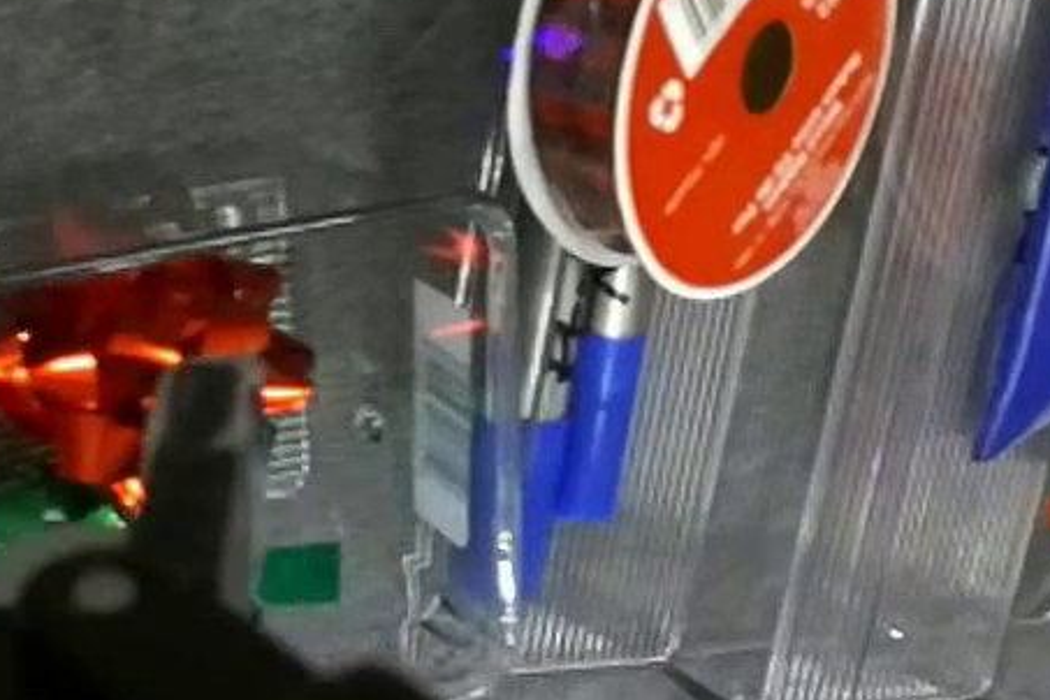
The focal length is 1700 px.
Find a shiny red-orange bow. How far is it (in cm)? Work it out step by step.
Location: (100, 332)
Edges: (27, 432), (278, 275)
Size in the image = √((278 − 27)² + (432 − 275)²) = 296 px
Actual size ≈ 5.9 cm
Depth = focal length × actual size ÷ size in the image = 1700 × 5.9 ÷ 296 = 33.9 cm
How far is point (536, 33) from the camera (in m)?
0.359
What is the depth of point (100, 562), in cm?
11.6
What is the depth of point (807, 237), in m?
0.410
